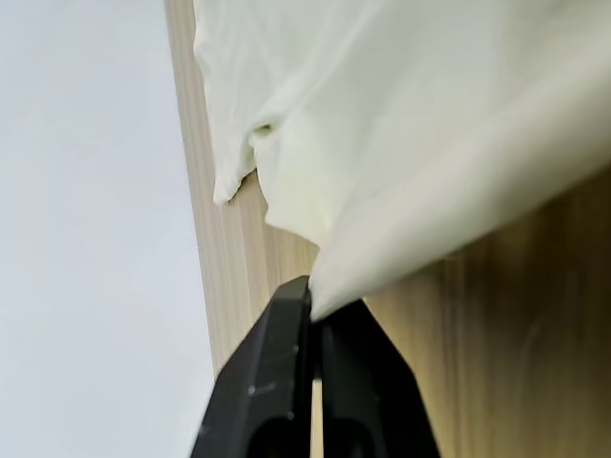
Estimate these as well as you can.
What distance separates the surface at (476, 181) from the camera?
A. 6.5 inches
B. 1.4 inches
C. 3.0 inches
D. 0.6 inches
C
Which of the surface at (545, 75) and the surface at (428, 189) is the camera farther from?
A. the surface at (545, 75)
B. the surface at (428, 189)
B
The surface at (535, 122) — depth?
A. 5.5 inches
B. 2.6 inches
B
